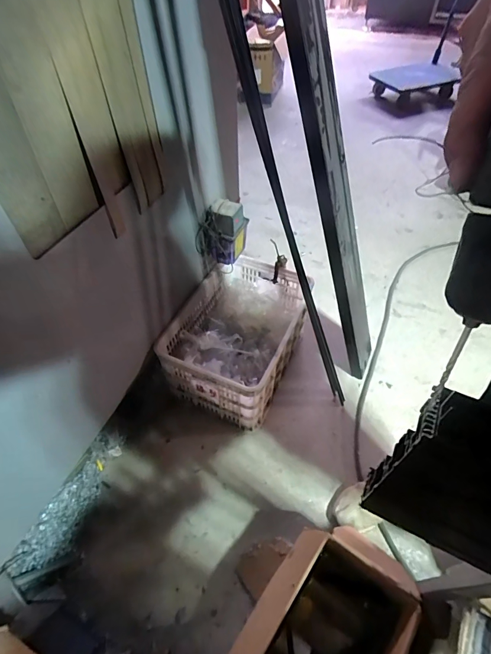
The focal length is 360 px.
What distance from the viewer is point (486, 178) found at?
0.505ft

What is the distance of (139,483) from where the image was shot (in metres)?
1.12

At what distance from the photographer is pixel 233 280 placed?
1.46m

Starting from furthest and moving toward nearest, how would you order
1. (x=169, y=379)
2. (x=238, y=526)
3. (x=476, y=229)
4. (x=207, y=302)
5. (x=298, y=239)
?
(x=298, y=239)
(x=207, y=302)
(x=169, y=379)
(x=238, y=526)
(x=476, y=229)

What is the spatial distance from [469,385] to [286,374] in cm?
69.1

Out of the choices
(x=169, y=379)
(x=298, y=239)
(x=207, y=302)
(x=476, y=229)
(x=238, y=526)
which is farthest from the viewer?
(x=298, y=239)

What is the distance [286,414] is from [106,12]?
114.0 centimetres

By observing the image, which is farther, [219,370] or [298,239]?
[298,239]

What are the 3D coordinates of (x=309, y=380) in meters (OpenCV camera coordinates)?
(0.242, 0.202, 1.354)

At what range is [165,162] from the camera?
0.97 m

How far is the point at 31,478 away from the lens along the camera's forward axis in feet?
2.84

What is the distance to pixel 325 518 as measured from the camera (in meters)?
1.05

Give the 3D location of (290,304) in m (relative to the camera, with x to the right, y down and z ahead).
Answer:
(0.176, -0.087, 1.412)

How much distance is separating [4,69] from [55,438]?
76.3 centimetres

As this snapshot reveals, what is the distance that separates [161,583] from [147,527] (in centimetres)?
14.4

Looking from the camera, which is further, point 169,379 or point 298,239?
point 298,239

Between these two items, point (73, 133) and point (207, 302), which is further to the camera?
point (207, 302)

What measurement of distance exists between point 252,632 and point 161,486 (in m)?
0.49

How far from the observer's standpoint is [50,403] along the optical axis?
870 mm

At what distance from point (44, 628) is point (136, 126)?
119.2 centimetres

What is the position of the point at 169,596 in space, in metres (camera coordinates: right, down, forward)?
(-0.199, 0.707, 0.941)

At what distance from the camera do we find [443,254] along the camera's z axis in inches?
72.38

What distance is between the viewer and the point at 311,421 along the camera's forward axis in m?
1.26
